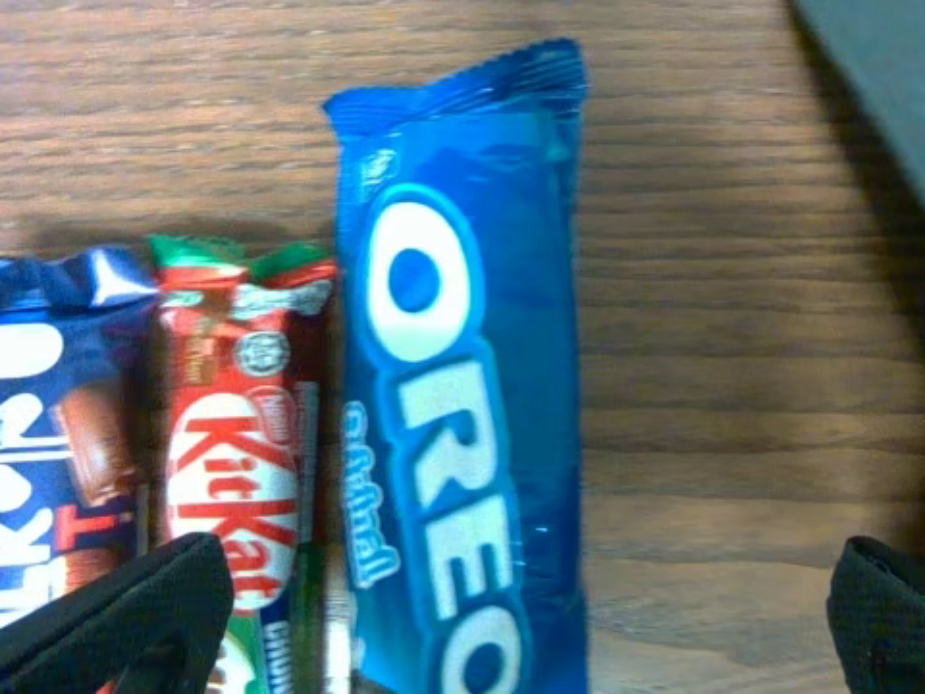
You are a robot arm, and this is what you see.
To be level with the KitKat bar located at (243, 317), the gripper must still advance 4.4 centimetres.
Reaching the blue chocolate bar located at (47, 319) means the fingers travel 9.2 centimetres to the left, 2.4 centimetres up and 4.0 centimetres forward.
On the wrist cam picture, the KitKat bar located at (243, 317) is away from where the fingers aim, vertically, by 2.3 centimetres up.
